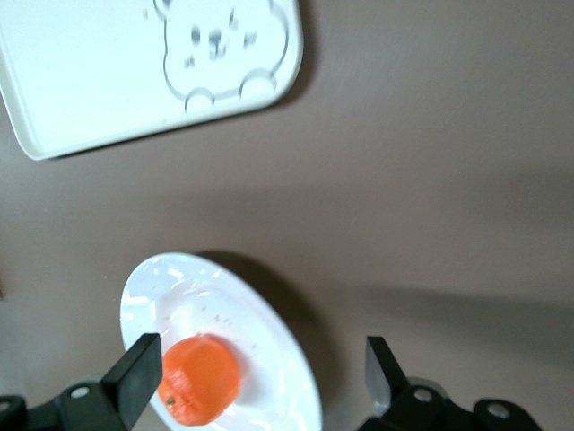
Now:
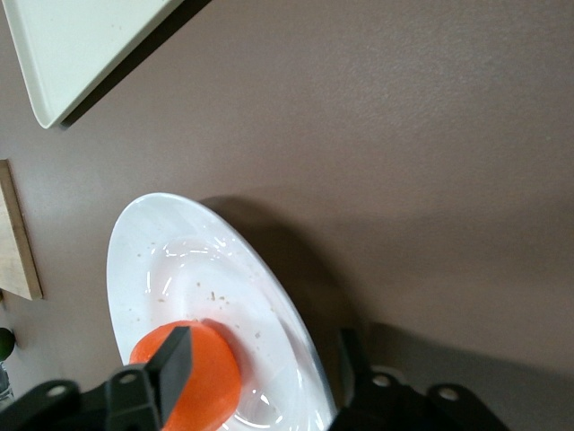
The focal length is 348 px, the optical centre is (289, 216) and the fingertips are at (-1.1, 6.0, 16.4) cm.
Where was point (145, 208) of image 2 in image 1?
[157, 263]
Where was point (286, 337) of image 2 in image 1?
[277, 346]
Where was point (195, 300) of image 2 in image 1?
[199, 320]
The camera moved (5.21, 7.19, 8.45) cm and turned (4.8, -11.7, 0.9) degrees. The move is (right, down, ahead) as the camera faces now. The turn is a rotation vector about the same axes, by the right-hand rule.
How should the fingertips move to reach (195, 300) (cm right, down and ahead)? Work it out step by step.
Same point in image 1: (199, 320)
Lens distortion: small
Corrected for the turn = (199, 320) rotated by (-4.8, 11.7, -0.9) degrees = (272, 350)
Shift in x = 272 - 195 = 77 px
Pixels from centre = 272 - 289 = -17 px
Depth = (focal length * move right - pixels from centre * move ahead) / shift = (348 * 5.21 - (-17) * 8.45) / 77 = (1813.08 - (-143.65)) / 77 = 1956.73 / 77 = 25.4 cm
Right of the camera = (x - centre x) * depth / focal length = (195 - 289) * 25.4 / 348 = -6.9 cm
Down from the camera = (y - centre y) * depth / focal length = (300 - 216) * 25.4 / 348 = 6.1 cm
Offset = (right, down, depth) - fingertips = (-6.9, 6.1, 25.4) - (-1.1, 6.0, 16.4) = (-5.8, 0.1, 9.0) cm
Would the fingertips close on that exact spot? no
